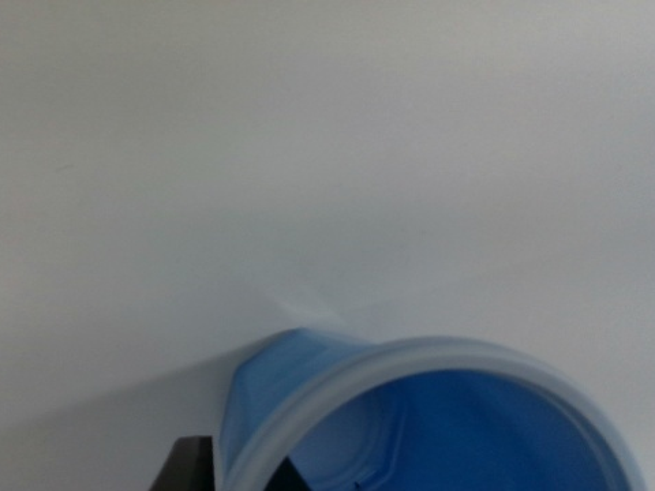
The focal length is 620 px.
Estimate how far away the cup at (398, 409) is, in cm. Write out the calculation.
True size: about 9.9 cm
Edge pixels: (225, 409), (598, 409)
Apparent size = 598 - 225 = 373 px
Distance from the camera = focal length * true size / apparent size = 620 * 9.9 / 373 = 16.5 cm
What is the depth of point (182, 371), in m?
0.149
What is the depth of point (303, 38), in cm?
14.2
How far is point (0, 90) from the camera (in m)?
0.135
